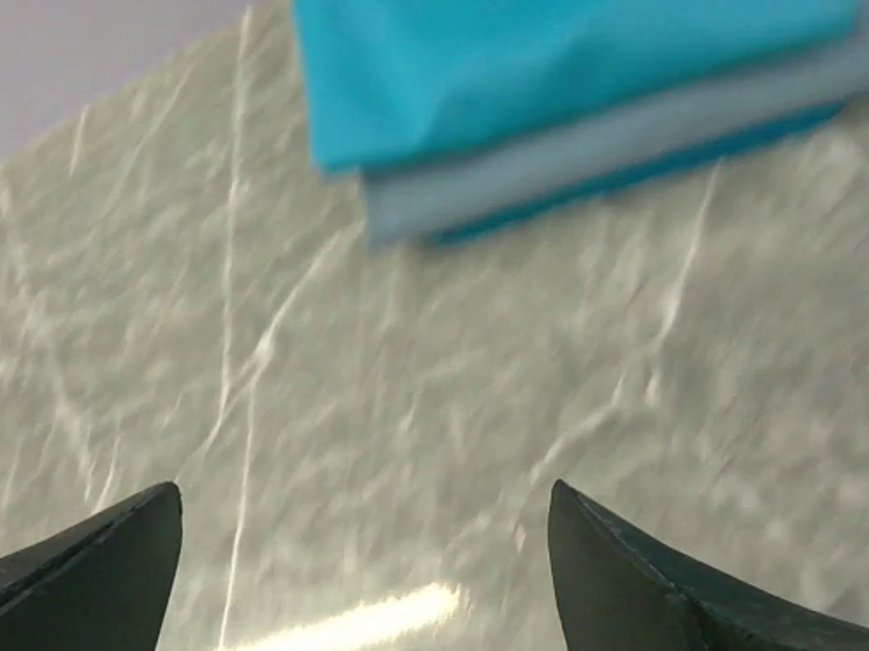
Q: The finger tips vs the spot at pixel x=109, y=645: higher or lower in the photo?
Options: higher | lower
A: higher
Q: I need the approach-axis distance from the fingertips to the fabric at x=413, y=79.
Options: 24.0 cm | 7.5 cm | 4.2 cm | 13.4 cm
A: 24.0 cm
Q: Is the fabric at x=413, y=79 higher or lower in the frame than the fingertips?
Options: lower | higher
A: higher
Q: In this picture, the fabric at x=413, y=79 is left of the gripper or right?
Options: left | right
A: right
